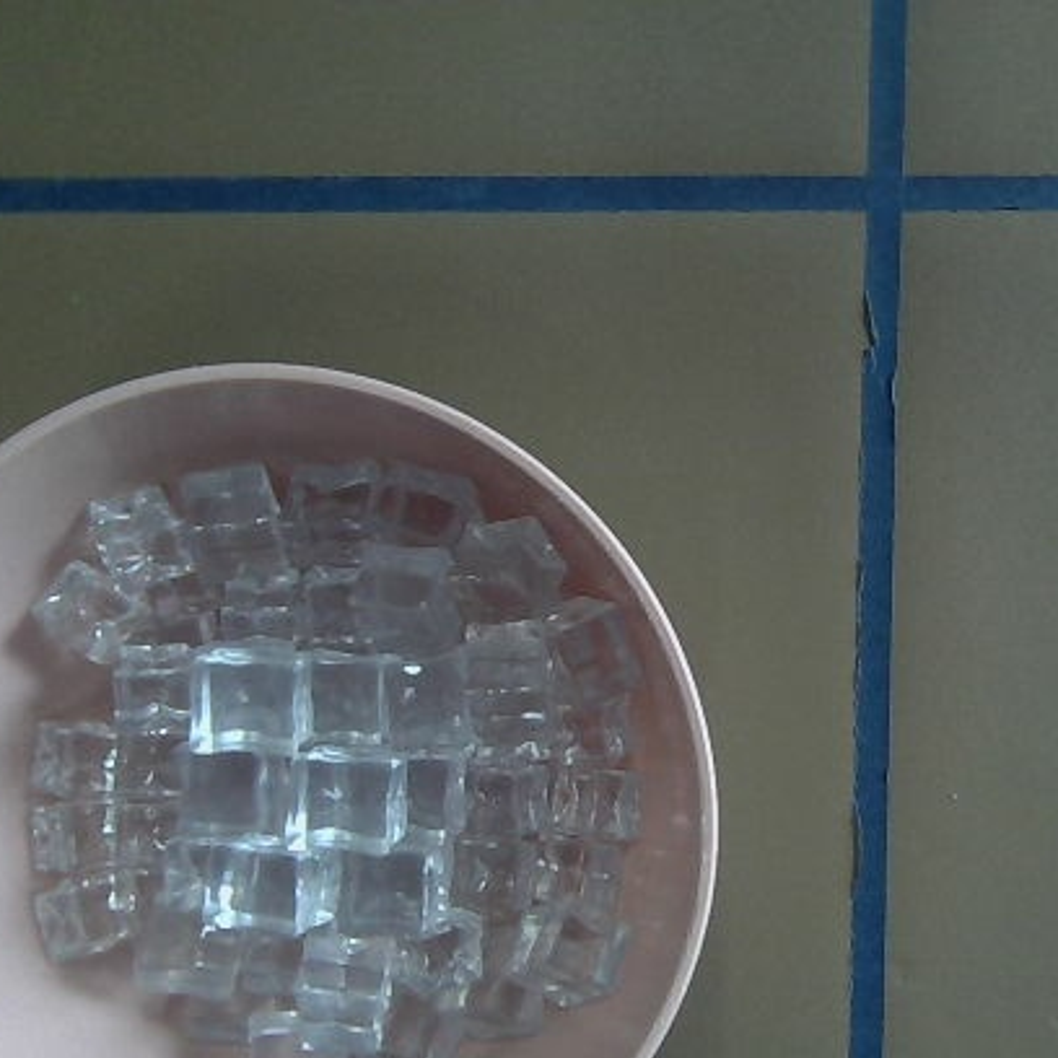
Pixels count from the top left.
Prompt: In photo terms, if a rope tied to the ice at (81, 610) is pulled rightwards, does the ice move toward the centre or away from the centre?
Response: toward the centre

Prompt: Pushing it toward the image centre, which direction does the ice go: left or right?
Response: right

